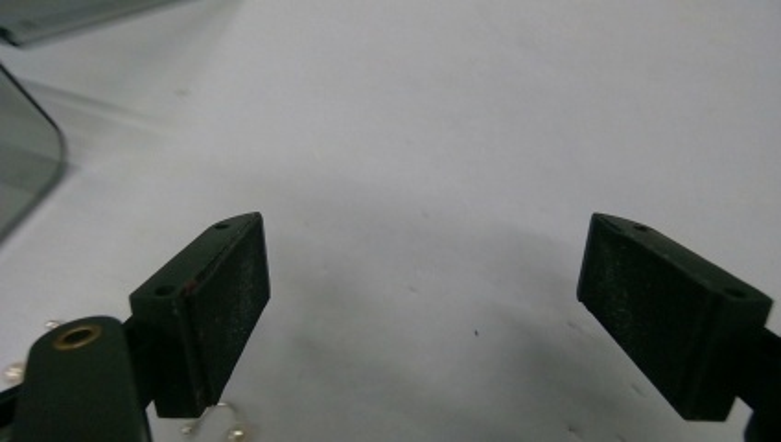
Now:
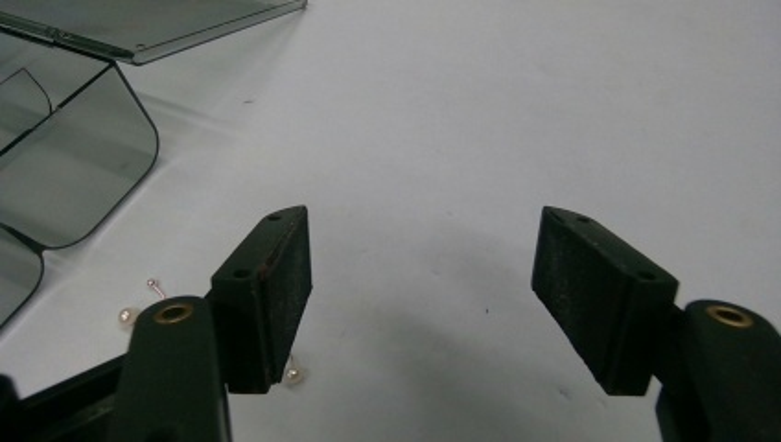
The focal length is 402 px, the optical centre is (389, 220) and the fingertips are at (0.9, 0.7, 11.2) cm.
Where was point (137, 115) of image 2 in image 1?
[28, 110]
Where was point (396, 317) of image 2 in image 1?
[367, 349]
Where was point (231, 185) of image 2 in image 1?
[160, 194]
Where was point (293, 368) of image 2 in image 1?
[238, 427]
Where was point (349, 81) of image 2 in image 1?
[303, 66]
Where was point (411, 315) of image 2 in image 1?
[385, 345]
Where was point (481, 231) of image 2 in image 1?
[465, 234]
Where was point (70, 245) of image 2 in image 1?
out of view
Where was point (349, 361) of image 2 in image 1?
[309, 410]
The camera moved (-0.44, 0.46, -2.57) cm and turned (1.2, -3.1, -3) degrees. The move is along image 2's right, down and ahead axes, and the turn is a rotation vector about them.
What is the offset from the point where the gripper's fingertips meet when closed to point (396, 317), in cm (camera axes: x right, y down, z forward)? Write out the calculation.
Same point in image 1: (367, 349)
Lens distortion: small
Corrected for the turn = (367, 349) rotated by (-1.2, 3.1, 3) degrees = (382, 357)
Shift in y = 357 - 317 = 40 px
Pixels from centre = 357 - 220 = 137 px
Depth = (focal length * move down - pixels from centre * move ahead) / shift = (402 * 0.46 - 137 * (-2.57)) / 40 = (184.92 - (-352.09)) / 40 = 537.01 / 40 = 13.4 cm
Right of the camera = (x - centre x) * depth / focal length = (396 - 389) * 13.4 / 402 = 0.2 cm
Down from the camera = (y - centre y) * depth / focal length = (317 - 220) * 13.4 / 402 = 3.2 cm
From the fingertips = (right, down, depth) - fingertips = (0.2, 3.2, 13.4) - (0.9, 0.7, 11.2) = (-0.7, 2.5, 2.2) cm
Is that point where the fingertips would close? no
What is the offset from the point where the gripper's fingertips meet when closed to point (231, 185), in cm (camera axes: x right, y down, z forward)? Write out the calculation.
Same point in image 1: (160, 194)
Lens distortion: small
Corrected for the turn = (160, 194) rotated by (-1.2, 3.1, 3) degrees = (190, 192)
Shift in x = 190 - 231 = -41 px
Pixels from centre = 190 - 389 = -199 px
Depth = (focal length * move right - pixels from centre * move ahead) / shift = (402 * (-0.44) - (-199) * (-2.57)) / (-41) = (-176.88 - 511.43) / (-41) = -688.31 / (-41) = 16.8 cm
Right of the camera = (x - centre x) * depth / focal length = (231 - 389) * 16.8 / 402 = -6.6 cm
Down from the camera = (y - centre y) * depth / focal length = (185 - 220) * 16.8 / 402 = -1.5 cm
From the fingertips = (right, down, depth) - fingertips = (-6.6, -1.5, 16.8) - (0.9, 0.7, 11.2) = (-7.5, -2.2, 5.6) cm
Is that point where the fingertips would close? no
